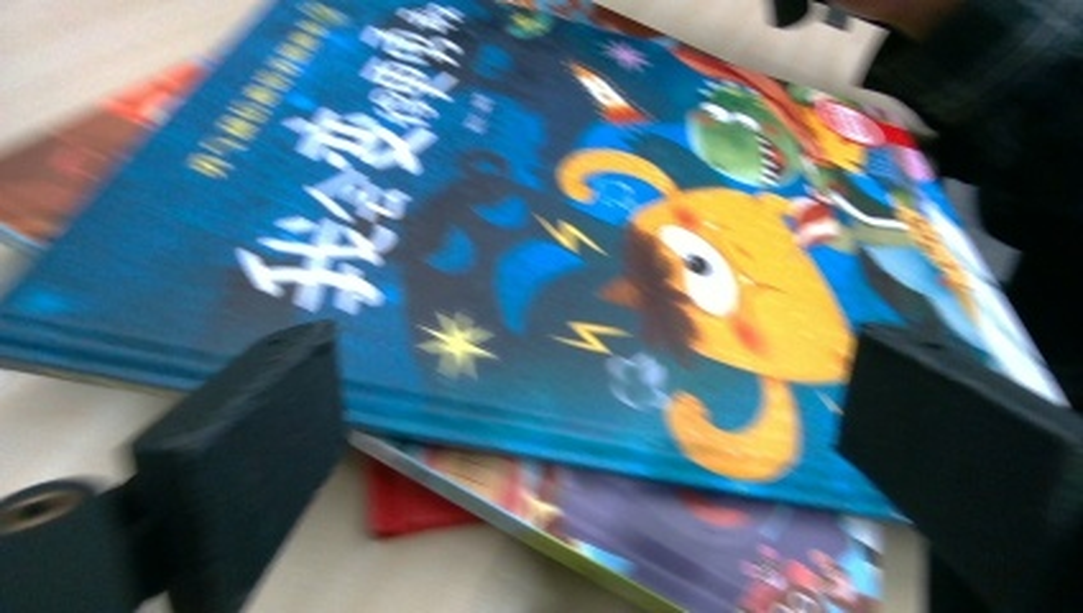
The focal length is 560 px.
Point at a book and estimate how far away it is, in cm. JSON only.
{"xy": [598, 228], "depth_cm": 17.7}
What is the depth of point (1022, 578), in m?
0.062
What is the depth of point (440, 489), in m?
0.130
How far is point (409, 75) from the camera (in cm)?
20.4
